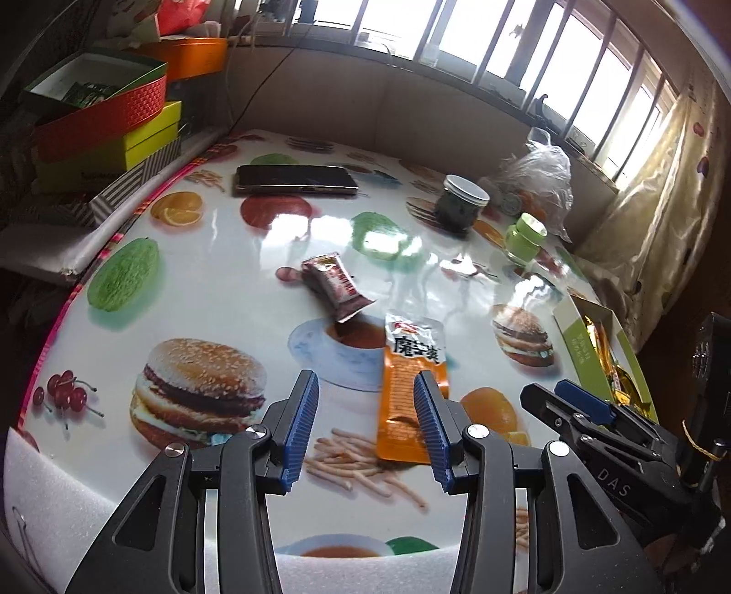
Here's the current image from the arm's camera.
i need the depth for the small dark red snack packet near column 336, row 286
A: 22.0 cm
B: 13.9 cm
A
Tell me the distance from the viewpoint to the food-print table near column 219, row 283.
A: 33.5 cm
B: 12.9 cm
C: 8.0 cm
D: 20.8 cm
D
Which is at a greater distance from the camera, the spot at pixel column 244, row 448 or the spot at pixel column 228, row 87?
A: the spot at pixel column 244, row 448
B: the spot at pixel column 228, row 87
B
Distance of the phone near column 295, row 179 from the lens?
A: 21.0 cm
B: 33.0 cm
B
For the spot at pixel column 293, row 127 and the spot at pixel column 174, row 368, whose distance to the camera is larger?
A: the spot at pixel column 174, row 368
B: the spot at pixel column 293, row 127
B
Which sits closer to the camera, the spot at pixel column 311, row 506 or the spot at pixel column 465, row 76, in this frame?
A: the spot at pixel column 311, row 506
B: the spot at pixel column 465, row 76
A
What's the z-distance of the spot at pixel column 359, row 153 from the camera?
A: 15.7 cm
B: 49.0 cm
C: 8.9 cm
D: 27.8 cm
B
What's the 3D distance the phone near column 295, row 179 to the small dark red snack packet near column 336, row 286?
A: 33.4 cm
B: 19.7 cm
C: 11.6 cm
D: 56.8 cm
B
